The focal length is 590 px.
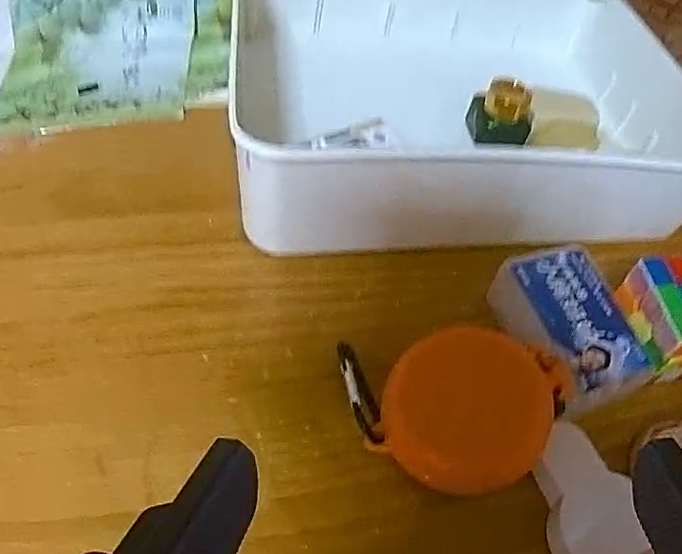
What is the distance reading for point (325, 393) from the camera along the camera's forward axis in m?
0.280

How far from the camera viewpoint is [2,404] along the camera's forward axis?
0.828ft

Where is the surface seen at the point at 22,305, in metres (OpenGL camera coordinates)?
(-0.174, -0.014, -0.285)

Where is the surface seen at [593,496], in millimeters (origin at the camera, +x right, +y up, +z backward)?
(114, -102, -240)

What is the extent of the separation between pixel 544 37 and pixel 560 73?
1.47 inches

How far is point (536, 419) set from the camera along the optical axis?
0.238 metres

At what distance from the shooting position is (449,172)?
276mm

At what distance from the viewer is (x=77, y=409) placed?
0.258 m

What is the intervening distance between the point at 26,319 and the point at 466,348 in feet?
0.743

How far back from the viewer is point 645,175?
295 mm

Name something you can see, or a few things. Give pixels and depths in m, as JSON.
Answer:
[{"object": "orange round case", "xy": [467, 409], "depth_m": 0.239}, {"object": "gold cap", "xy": [505, 113], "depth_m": 0.375}, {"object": "small carabiner clip", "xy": [357, 385], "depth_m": 0.281}]

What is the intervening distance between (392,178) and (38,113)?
27.0cm

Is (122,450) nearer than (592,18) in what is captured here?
Yes

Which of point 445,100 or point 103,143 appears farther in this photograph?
point 445,100

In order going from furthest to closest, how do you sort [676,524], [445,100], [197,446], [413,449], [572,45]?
[572,45], [445,100], [197,446], [413,449], [676,524]

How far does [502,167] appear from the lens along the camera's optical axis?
10.95 inches

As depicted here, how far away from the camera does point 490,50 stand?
478 millimetres

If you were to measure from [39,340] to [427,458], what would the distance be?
0.202 m
